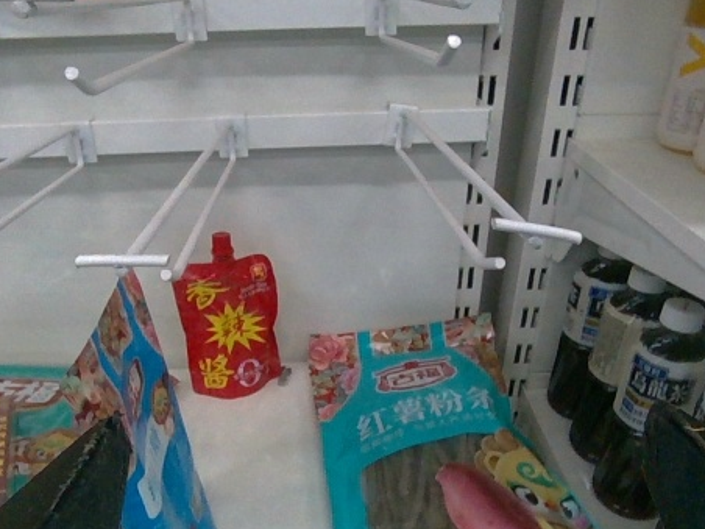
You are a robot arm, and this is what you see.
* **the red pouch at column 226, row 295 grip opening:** 9 cm
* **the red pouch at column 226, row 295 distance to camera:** 60 cm
